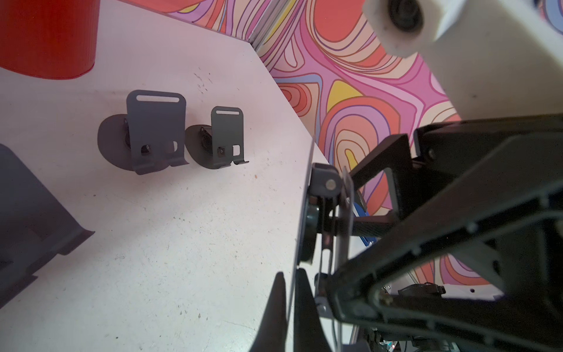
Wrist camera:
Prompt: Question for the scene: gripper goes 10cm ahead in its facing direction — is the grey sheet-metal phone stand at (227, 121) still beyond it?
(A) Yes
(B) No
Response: (A) Yes

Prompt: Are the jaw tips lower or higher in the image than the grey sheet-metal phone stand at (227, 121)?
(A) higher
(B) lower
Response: (B) lower

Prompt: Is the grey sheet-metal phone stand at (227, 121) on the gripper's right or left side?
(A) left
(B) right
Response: (A) left

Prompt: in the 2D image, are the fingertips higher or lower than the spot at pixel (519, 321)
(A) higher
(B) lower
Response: (A) higher

